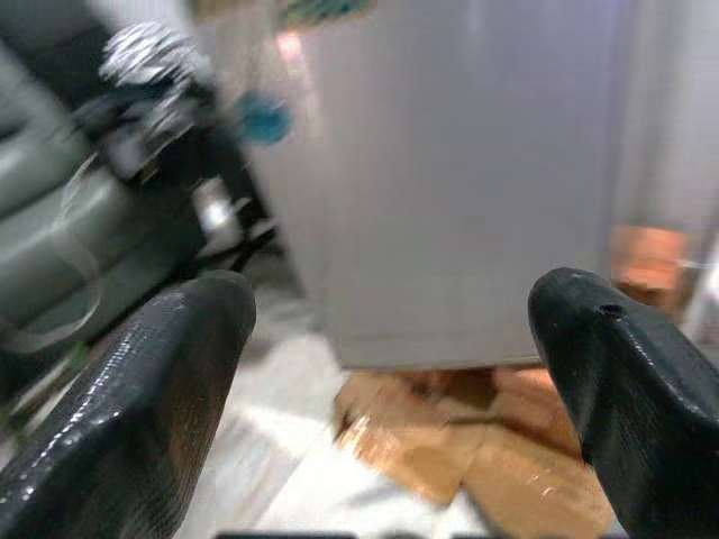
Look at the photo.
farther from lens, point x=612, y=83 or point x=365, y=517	point x=365, y=517
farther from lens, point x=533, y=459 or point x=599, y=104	point x=533, y=459
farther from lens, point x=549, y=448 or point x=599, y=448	point x=549, y=448
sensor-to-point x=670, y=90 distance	831 mm
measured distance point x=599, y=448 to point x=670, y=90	989 mm
